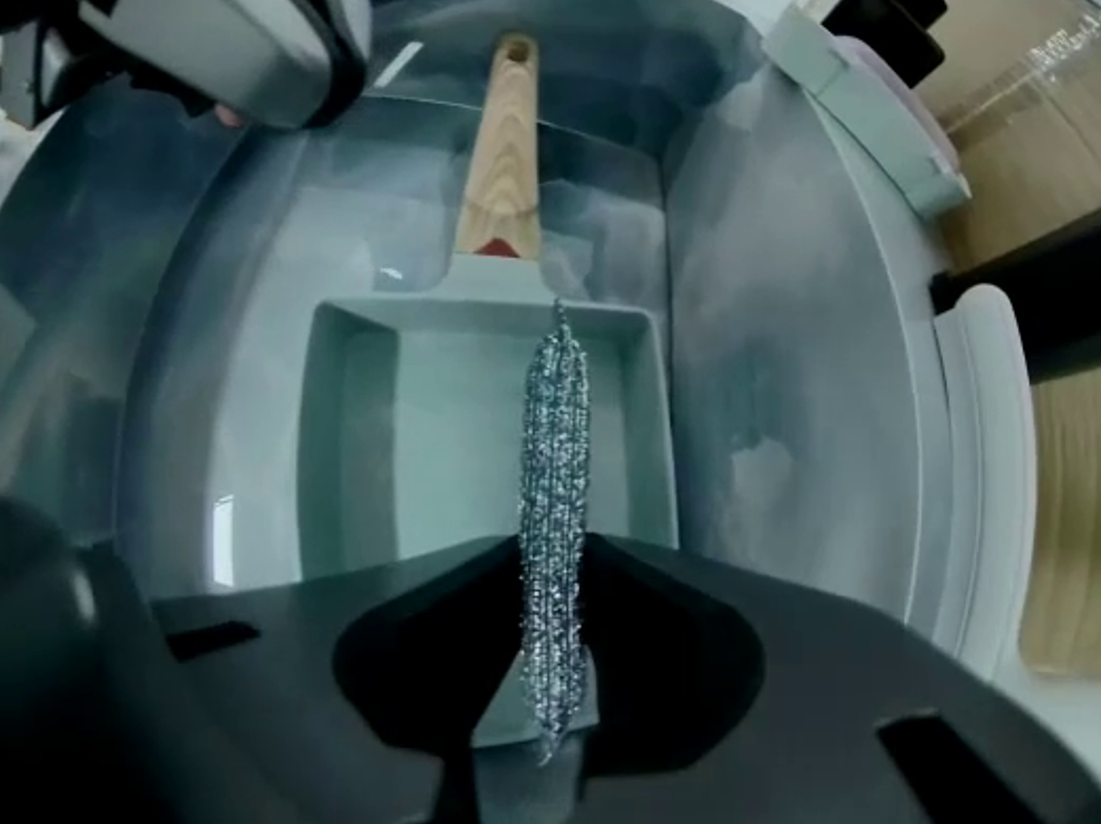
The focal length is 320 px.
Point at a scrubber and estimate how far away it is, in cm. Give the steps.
Position in the image: (554, 467)
Edge pixels: (518, 532), (584, 534)
Size in pixels = √((584 − 518)² + (534 − 532)²) = 66 px
True size ≈ 2.1 cm
Depth = focal length × true size ÷ size in pixels = 320 × 2.1 ÷ 66 = 10.2 cm
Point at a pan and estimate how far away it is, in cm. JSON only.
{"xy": [411, 421], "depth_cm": 14.5}
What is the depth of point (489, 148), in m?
0.13
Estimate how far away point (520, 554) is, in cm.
9.5
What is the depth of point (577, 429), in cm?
10.2
